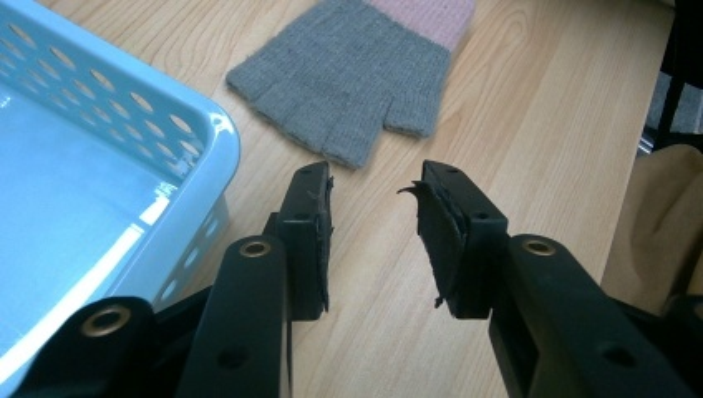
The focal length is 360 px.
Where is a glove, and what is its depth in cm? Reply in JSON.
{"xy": [342, 78], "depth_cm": 21.4}
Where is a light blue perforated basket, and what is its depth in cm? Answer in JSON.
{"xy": [120, 145], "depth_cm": 16.9}
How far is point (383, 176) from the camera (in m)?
0.204
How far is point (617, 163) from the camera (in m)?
0.241
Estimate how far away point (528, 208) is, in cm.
21.5
